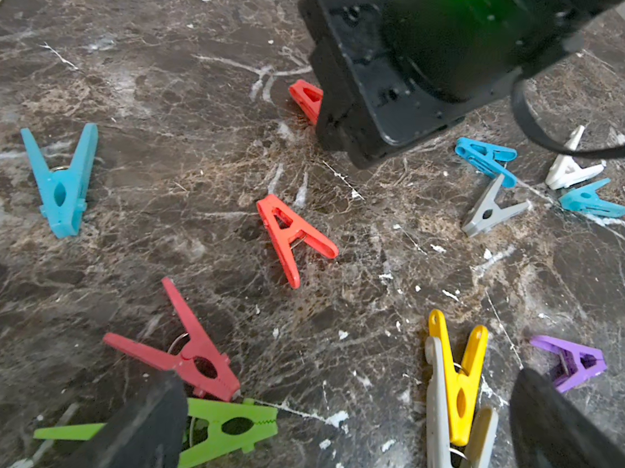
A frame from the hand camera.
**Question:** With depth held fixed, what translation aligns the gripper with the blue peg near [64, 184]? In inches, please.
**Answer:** 5.1 to the left, 0.4 up

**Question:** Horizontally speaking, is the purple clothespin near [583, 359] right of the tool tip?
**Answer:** yes

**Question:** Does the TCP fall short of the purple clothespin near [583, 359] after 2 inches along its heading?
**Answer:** yes

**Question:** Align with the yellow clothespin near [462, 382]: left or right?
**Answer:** right

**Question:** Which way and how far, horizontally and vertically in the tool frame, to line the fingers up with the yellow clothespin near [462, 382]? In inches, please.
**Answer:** 2.2 to the right, 3.0 down

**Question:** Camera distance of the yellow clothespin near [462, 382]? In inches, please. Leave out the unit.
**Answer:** 7.2

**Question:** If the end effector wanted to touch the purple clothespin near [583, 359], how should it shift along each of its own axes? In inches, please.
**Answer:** 5.7 to the right, 4.0 down, 3.6 forward

